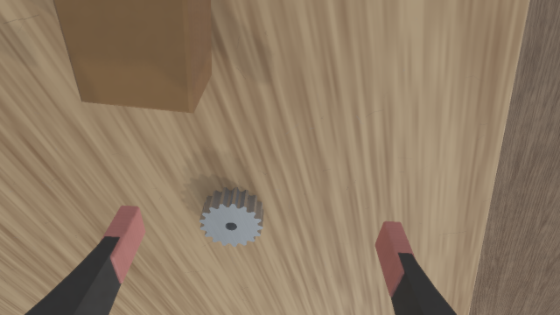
Of the block near (x=138, y=51) and the gear near (x=234, y=212), the camera is closer to the block.
Depth comparison of the surface at (x=545, y=70) and the surface at (x=190, y=167): the farther is the surface at (x=545, y=70).
For the surface at (x=148, y=78) versus the surface at (x=409, y=92), the deeper object is the surface at (x=409, y=92).
In this image, the surface at (x=502, y=295) is behind the surface at (x=422, y=154) by roughly 161.9 cm.
The distance between the camera and the surface at (x=542, y=152) comes out to 122.0 cm.
